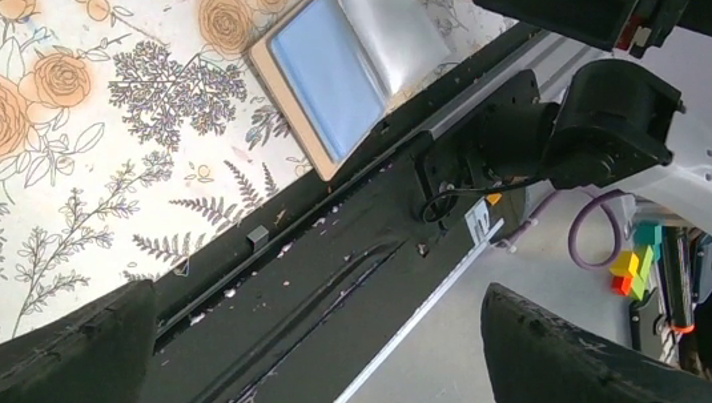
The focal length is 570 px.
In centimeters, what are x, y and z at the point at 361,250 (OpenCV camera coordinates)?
(0.3, 3.7, 42.5)

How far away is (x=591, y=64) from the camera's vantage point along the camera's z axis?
44.9cm

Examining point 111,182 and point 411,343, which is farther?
point 411,343

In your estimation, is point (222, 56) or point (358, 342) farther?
point (358, 342)

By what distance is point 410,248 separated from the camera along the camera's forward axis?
0.46 m

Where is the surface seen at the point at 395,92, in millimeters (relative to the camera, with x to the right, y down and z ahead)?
(29, -82, 439)

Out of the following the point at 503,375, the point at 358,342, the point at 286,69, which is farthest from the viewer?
the point at 358,342

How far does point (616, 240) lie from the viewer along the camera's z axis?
0.76 metres

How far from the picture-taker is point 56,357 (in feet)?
0.29

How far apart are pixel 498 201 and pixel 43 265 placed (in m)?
0.41

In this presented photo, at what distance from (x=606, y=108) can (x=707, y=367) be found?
119.8 cm

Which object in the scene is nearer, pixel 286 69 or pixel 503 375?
pixel 503 375

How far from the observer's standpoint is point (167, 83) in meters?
0.31

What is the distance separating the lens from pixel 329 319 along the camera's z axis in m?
0.40

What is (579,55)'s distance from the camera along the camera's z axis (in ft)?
2.20

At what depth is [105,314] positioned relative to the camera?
0.364 feet

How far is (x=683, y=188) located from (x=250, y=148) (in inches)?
12.38

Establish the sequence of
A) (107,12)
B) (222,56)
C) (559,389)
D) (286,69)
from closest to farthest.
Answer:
(559,389) < (107,12) < (222,56) < (286,69)

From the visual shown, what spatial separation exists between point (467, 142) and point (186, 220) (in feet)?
0.88

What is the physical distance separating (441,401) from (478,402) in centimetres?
6.0

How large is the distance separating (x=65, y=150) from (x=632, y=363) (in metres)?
0.27

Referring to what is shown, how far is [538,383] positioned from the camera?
108 millimetres

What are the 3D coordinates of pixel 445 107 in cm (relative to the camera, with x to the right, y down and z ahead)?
(7.6, -8.1, 50.0)
